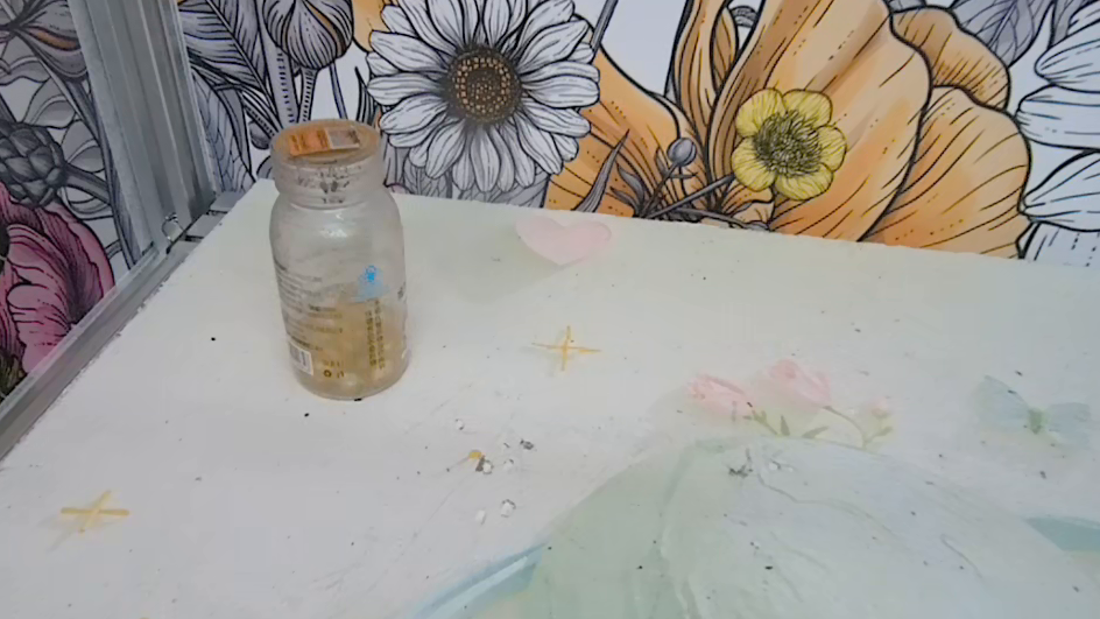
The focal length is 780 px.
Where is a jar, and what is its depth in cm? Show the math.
Location: (335, 223)
Edges: (275, 268), (403, 250)
Size in the image = sqrt((403 - 275)^2 + (268 - 250)^2) = 129 px
True size: about 4.7 cm
Distance = focal length * true size / size in the image = 780 * 4.7 / 129 = 28.4 cm
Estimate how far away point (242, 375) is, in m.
0.331
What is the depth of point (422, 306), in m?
0.370
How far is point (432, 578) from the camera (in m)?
0.251
